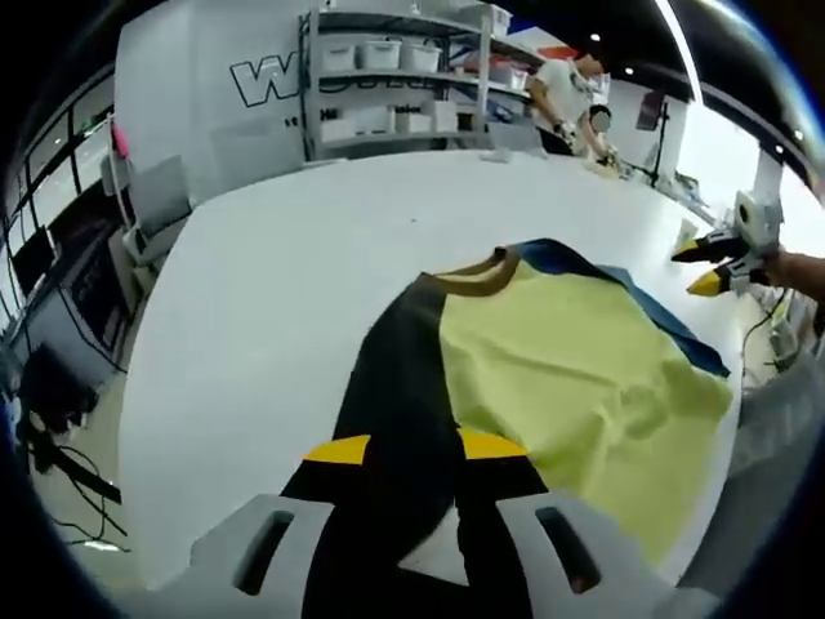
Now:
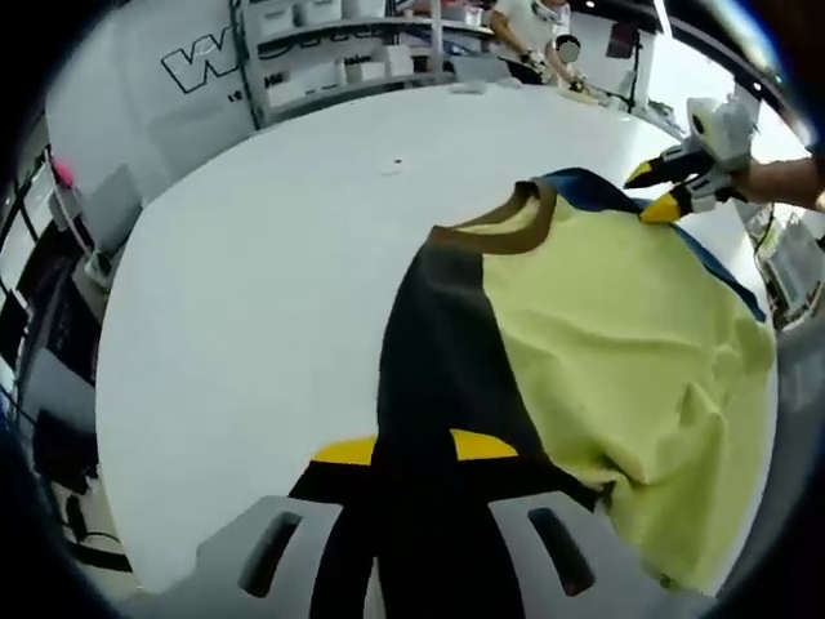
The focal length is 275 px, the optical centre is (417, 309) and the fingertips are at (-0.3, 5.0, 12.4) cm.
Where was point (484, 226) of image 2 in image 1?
[457, 276]
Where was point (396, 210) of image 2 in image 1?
[404, 255]
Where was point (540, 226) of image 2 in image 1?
[500, 280]
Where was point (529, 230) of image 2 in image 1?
[490, 282]
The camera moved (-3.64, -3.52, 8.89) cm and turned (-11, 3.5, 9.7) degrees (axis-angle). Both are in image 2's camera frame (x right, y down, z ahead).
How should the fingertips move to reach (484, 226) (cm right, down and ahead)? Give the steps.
Match in image 1: (457, 276)
Lens distortion: small
Without the rotation = (457, 276) rotated by (11, -3.5, -9.7) degrees = (430, 216)
Parallax in x = 430 − 484 = -54 px
Pixels from centre = 430 − 417 = 13 px
Depth = (focal length × move right − pixels from centre × move ahead) ÷ parallax = (275 × (-3.64) − 13 × 8.89) ÷ (-54) = (-1001 − 115.57) ÷ (-54) = -1116.57 ÷ (-54) = 20.7 cm
Right of the camera ≈ 5.3 cm
Down from the camera ≈ -6.6 cm
Offset = (right, down, depth) − fingertips = (5.3, -6.6, 20.7) − (-0.3, 5.0, 12.4) = (5.6, -11.6, 8.3) cm
Between the fingers? no
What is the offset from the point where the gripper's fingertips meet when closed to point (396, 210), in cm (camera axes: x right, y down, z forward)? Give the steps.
Match in image 1: (404, 255)
Lens distortion: small
Without the rotation = (404, 255) rotated by (11, -3.5, -9.7) degrees = (372, 202)
Parallax in x = 372 − 396 = -24 px
Pixels from centre = 372 − 417 = -45 px
Depth = (focal length × move right − pixels from centre × move ahead) ÷ parallax = (275 × (-3.64) − (-45) × 8.89) ÷ (-24) = (-1001 − (-400.05)) ÷ (-24) = -600.95 ÷ (-24) = 25.0 cm
Right of the camera ≈ -2.0 cm
Down from the camera ≈ -9.4 cm
Offset = (right, down, depth) − fingertips = (-2.0, -9.4, 25.0) − (-0.3, 5.0, 12.4) = (-1.7, -14.4, 12.6) cm
Between the fingers? no
